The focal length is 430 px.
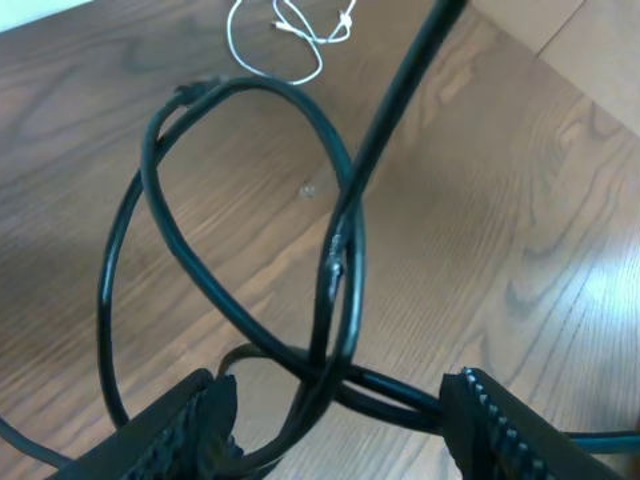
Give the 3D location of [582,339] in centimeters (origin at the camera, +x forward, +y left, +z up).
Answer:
(45.6, -28.5, -10.8)

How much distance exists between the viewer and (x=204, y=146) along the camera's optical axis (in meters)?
0.42

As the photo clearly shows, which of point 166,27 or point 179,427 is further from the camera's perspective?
point 166,27

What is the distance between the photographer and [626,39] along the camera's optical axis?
0.63 m

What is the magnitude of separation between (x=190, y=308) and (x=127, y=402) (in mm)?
78

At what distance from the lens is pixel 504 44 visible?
2.300 ft

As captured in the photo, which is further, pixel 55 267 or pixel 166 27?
pixel 166 27

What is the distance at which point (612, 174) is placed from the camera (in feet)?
2.05

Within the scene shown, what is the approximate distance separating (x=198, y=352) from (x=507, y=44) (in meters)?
0.69

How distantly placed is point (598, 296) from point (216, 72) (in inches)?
19.86

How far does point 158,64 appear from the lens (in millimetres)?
450

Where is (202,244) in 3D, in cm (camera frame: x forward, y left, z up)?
(37.3, 10.0, -0.4)

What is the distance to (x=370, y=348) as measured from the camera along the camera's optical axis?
37.5cm

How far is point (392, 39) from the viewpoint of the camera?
60.4cm

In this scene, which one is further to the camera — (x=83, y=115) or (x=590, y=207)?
(x=590, y=207)

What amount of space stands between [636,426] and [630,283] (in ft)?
0.59

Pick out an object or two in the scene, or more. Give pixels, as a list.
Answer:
- black cable (339,272)
- white cable (283,27)

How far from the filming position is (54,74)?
40.6 centimetres
